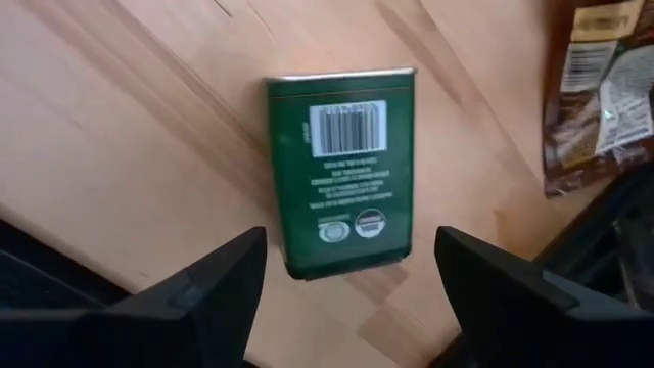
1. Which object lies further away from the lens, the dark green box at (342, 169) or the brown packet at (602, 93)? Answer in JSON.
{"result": "brown packet"}
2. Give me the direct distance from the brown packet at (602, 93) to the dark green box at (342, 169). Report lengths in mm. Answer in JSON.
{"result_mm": 149}
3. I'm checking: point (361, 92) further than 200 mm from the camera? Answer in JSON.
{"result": false}
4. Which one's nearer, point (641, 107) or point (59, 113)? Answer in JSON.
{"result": "point (59, 113)"}
